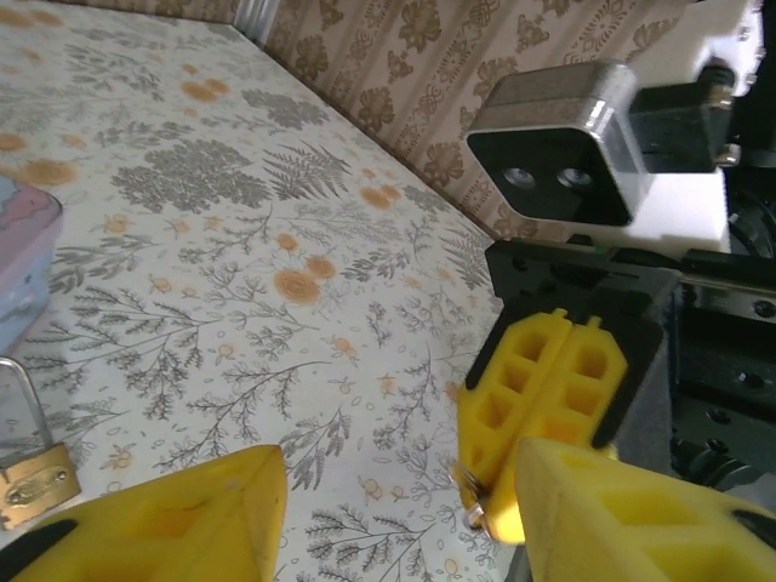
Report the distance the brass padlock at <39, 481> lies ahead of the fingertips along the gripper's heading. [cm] 7.9 cm.
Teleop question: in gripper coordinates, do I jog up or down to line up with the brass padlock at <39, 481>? Down.
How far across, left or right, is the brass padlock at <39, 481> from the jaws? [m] 0.158 m to the left.
